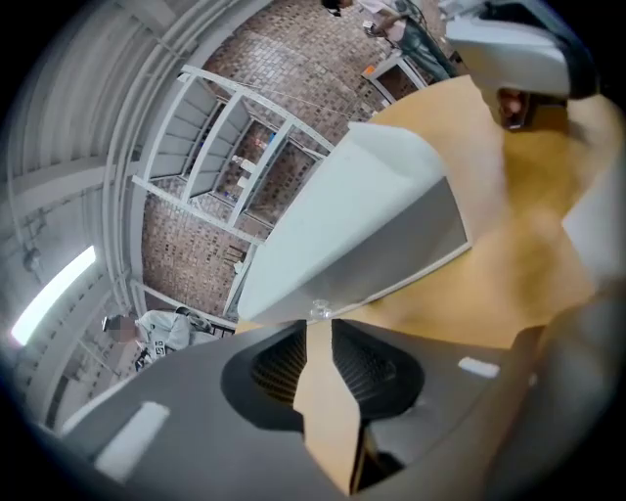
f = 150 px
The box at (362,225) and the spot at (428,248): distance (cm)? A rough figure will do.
5 cm or so.
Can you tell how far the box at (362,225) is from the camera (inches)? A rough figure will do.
3 in from the camera.
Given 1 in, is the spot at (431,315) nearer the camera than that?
no
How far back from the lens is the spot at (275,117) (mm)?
Somewhere near 1207 mm.
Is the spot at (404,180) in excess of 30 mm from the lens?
yes
